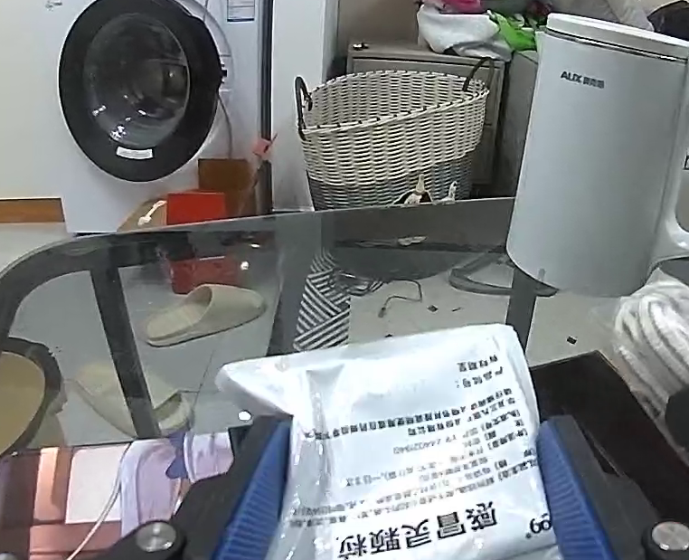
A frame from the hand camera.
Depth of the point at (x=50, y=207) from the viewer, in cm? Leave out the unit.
157.7

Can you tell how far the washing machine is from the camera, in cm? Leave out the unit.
135.3

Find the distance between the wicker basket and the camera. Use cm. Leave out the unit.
109.8

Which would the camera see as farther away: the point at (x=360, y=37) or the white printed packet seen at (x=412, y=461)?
point at (x=360, y=37)

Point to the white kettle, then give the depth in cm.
(x=611, y=163), 39.0 centimeters

